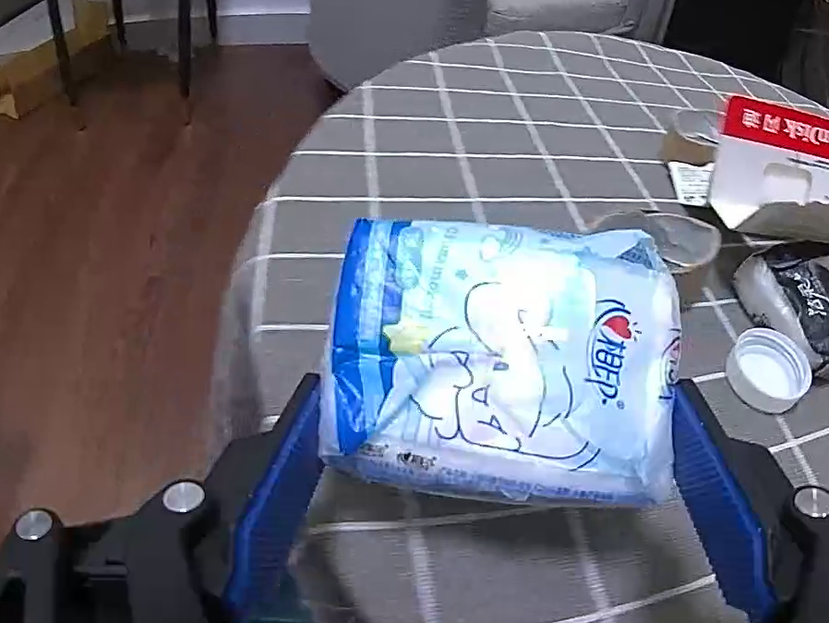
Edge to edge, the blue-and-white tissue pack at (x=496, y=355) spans 6.9 centimetres.
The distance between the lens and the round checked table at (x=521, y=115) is 29.4 centimetres.
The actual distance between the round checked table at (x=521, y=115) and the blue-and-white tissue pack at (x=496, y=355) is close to 20.8 centimetres.
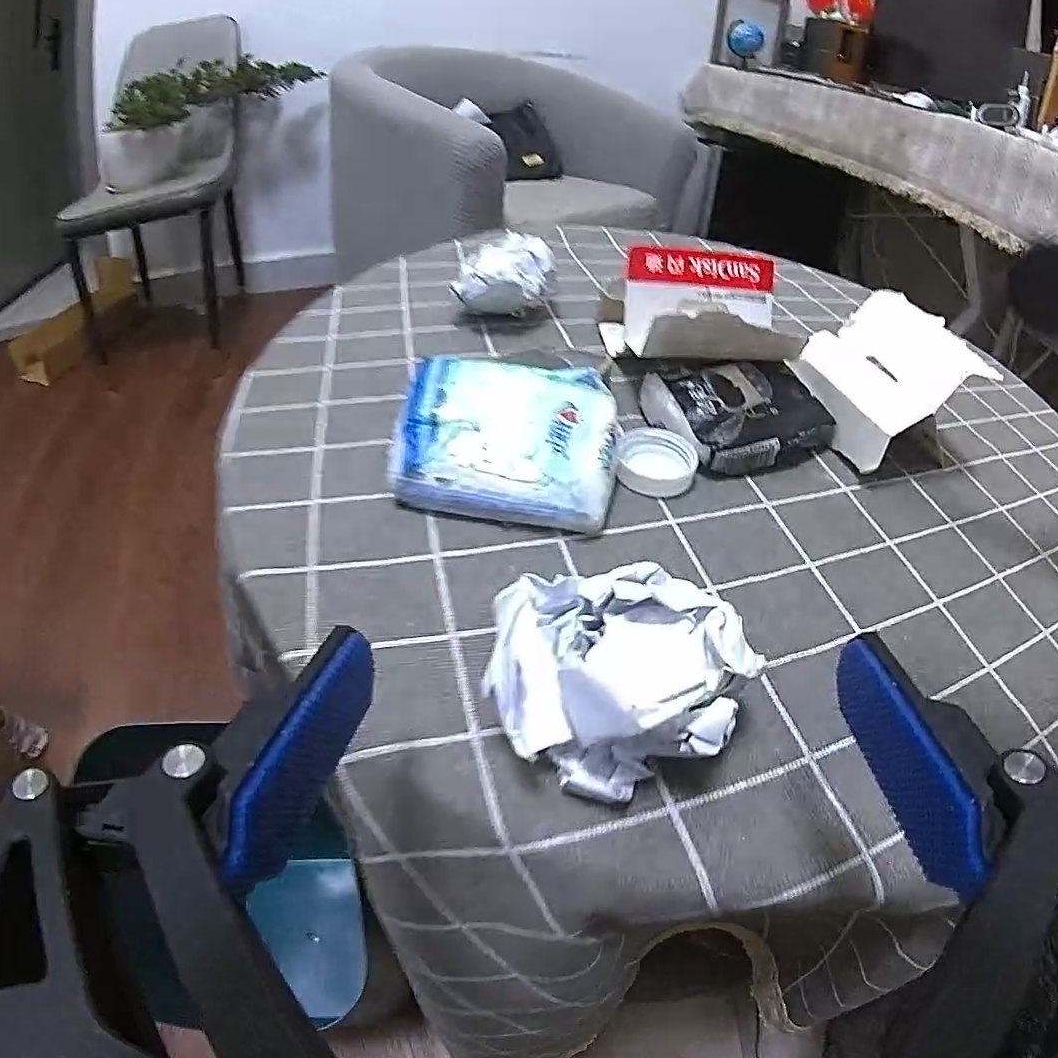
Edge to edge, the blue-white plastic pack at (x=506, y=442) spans 7.7 centimetres.
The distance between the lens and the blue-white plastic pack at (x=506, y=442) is 20.2 centimetres.
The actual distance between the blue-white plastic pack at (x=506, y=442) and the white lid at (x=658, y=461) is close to 6.0 centimetres.
